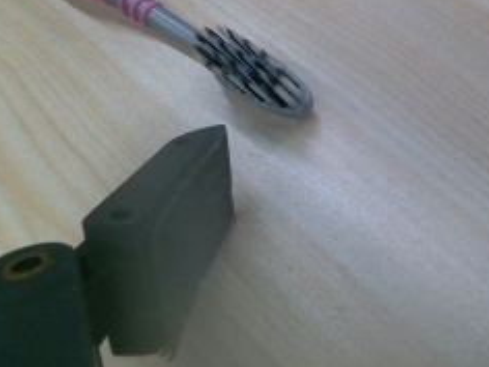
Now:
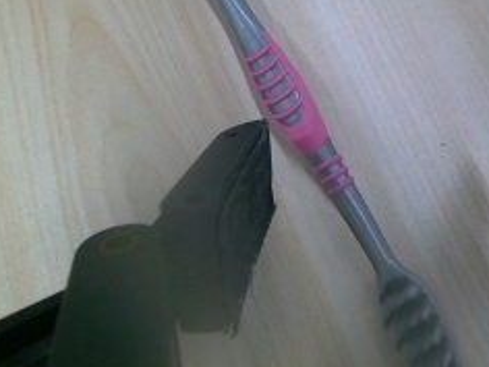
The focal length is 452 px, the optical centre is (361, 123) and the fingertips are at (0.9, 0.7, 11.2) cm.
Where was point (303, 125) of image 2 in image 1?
out of view
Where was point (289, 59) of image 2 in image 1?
out of view
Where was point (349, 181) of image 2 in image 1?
[154, 3]
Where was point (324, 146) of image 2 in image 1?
out of view
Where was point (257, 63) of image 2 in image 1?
out of view
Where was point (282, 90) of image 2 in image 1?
out of view
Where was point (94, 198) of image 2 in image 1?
out of view
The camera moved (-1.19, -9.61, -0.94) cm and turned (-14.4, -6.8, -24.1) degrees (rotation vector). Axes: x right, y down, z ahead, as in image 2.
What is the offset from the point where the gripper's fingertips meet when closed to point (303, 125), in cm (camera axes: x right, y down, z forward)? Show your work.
Same point in image 1: out of view, so can't triangulate
Depth ≈ 12.5 cm
Right of the camera = (x - centre x) * depth / focal length = (303 - 361) * 12.5 / 452 = -1.6 cm
Down from the camera = (y - centre y) * depth / focal length = (125 - 123) * 12.5 / 452 = 0.1 cm
From the fingertips = (right, down, depth) - fingertips = (-1.6, 0.1, 12.5) - (0.9, 0.7, 11.2) = (-2.5, -0.6, 1.3) cm
Between the fingers? maybe
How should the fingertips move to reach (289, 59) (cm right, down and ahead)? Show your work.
Same point in image 1: out of view, so can't triangulate
Depth ≈ 13.1 cm
Right of the camera = (x - centre x) * depth / focal length = (289 - 361) * 13.1 / 452 = -2.1 cm
Down from the camera = (y - centre y) * depth / focal length = (59 - 123) * 13.1 / 452 = -1.9 cm
From the fingertips = (right, down, depth) - fingertips = (-2.1, -1.9, 13.1) - (0.9, 0.7, 11.2) = (-3.0, -2.6, 1.9) cm
Between the fingers? no
